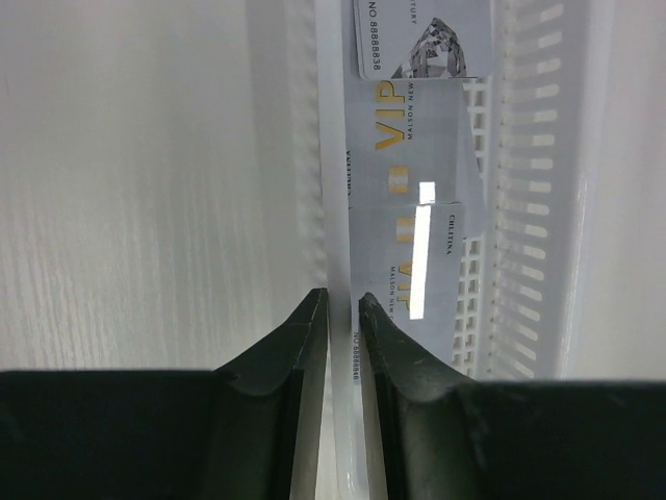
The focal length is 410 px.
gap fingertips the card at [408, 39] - 0.101 meters
